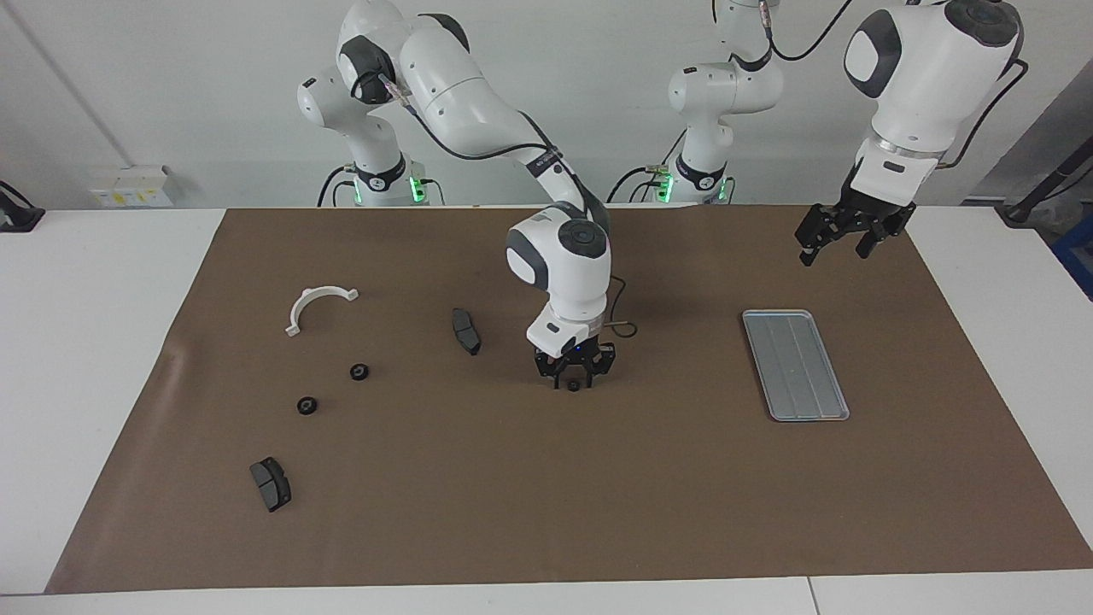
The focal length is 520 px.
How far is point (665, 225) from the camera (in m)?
1.226
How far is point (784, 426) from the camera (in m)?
0.930
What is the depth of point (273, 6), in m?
1.439
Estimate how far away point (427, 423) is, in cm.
92.4
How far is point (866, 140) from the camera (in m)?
0.621
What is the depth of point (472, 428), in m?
0.921
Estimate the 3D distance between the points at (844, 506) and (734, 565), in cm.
22.0
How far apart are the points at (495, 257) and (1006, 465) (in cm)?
101.7
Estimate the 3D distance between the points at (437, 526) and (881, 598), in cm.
67.7
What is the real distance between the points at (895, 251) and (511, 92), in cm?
118.1
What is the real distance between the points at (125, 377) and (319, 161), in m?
1.105
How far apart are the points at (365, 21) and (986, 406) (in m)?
1.294
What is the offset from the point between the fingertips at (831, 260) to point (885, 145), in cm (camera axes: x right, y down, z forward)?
-3.2, -11.5, -17.4
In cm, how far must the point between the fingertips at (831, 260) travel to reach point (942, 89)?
28.6
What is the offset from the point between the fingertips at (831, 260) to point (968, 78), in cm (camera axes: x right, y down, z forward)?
-0.4, -15.6, -25.8
